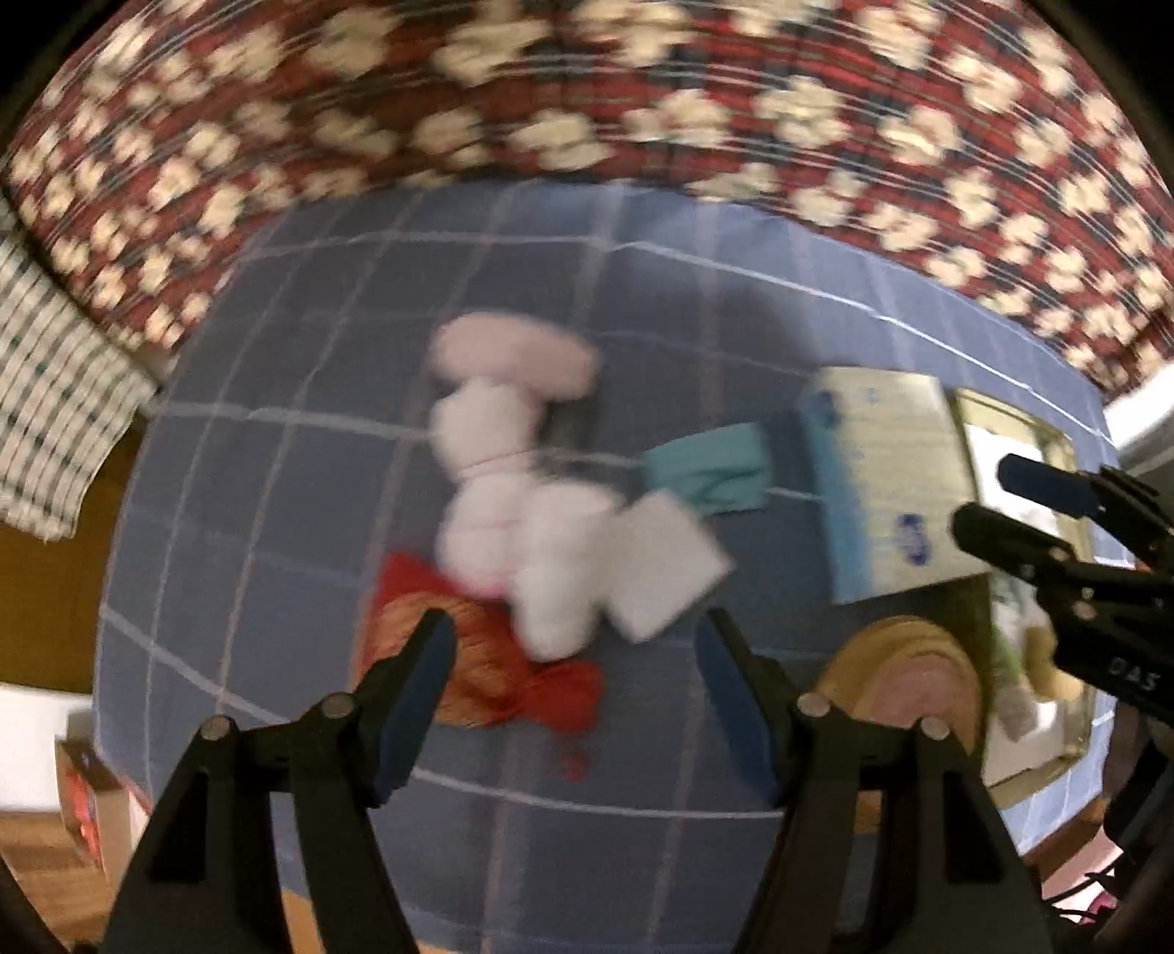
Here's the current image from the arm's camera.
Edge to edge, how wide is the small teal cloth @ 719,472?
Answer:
4.4 cm.
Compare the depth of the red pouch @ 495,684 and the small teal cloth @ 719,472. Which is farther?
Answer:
The small teal cloth.
